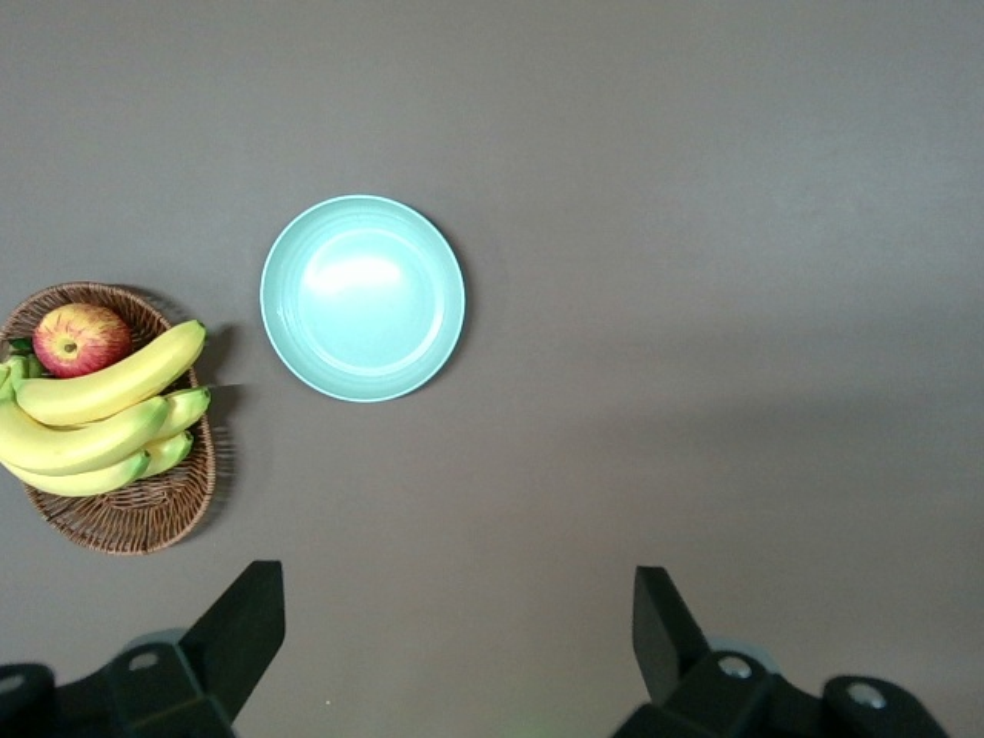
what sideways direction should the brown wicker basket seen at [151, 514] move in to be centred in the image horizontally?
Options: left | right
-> right
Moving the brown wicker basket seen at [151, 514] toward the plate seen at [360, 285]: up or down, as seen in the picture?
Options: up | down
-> up
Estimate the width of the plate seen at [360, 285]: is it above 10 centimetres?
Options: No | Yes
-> Yes
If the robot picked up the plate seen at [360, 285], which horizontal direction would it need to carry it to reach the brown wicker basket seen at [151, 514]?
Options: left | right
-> left
